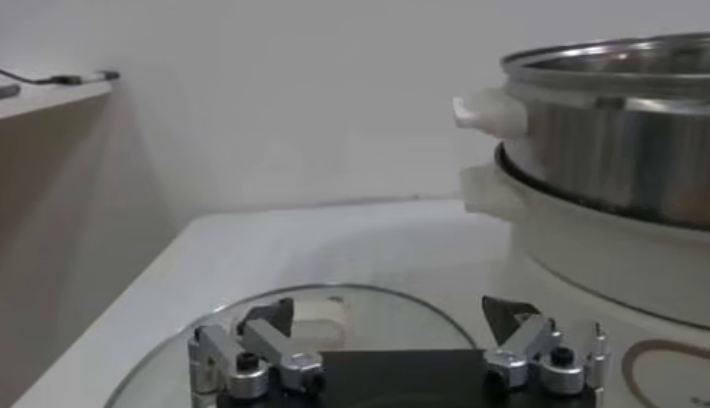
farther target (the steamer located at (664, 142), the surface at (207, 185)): The surface at (207, 185)
